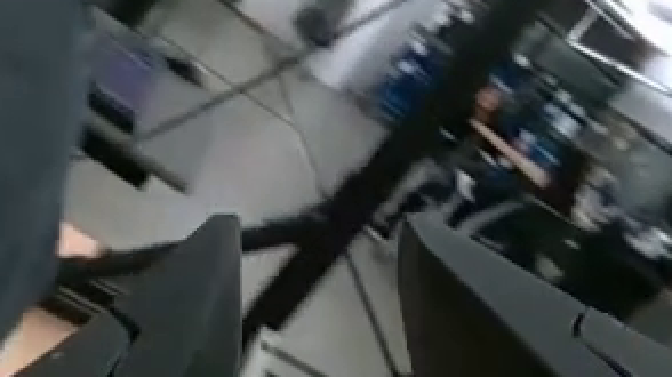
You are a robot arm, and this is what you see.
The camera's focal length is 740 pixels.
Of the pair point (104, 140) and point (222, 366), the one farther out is point (104, 140).
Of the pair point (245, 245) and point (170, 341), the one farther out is point (245, 245).
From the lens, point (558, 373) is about 6.7 cm away.
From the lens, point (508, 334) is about 7.4 cm away.
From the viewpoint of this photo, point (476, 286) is 8.4 cm away.
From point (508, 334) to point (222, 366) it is 3.1 cm.
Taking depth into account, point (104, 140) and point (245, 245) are 39.5 cm apart.
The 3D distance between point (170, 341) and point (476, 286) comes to 3.4 cm.
